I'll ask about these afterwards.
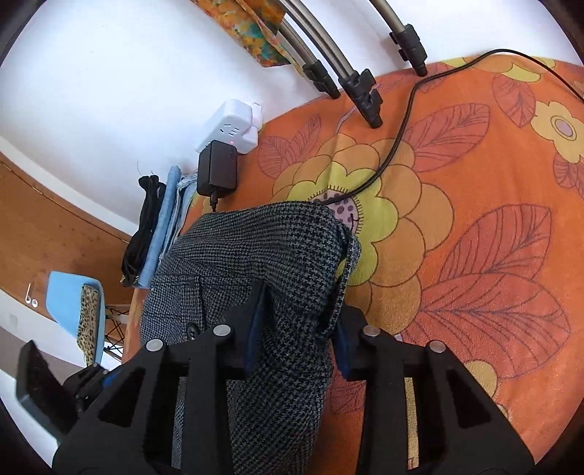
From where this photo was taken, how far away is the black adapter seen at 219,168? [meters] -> 0.265
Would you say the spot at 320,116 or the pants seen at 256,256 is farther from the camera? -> spot at 320,116
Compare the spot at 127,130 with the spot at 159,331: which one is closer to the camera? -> spot at 159,331
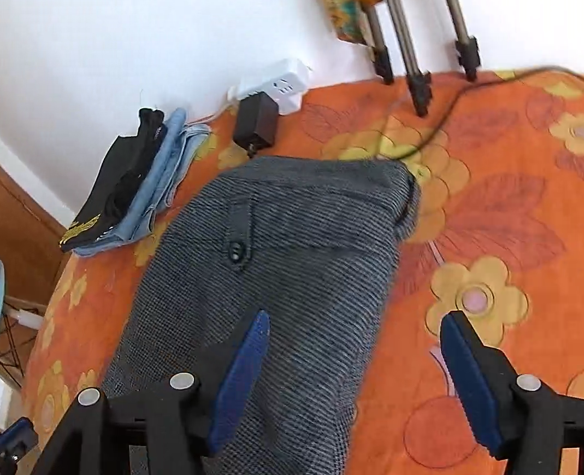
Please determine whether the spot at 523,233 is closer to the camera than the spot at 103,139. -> yep
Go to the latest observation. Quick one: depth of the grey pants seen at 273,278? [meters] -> 0.247
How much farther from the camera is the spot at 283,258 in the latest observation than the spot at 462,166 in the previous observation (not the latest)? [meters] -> 0.139
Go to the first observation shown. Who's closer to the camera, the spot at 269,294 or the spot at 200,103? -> spot at 269,294
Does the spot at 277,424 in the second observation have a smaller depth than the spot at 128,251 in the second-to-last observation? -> yep
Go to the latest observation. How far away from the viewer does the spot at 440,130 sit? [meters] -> 0.305
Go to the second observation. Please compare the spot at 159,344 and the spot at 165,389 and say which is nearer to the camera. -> spot at 165,389
